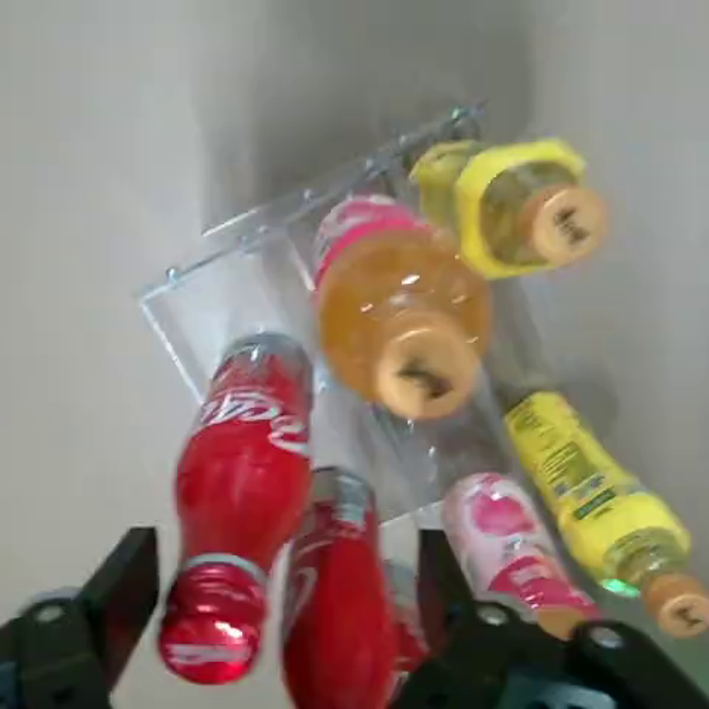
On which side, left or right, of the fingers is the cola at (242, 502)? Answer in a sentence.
With the gripper as reference, the cola at (242, 502) sits to the left.
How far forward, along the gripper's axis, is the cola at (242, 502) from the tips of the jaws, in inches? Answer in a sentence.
Only counting the approach direction, the cola at (242, 502) is forward of the fingertip plane by 1.1 in.
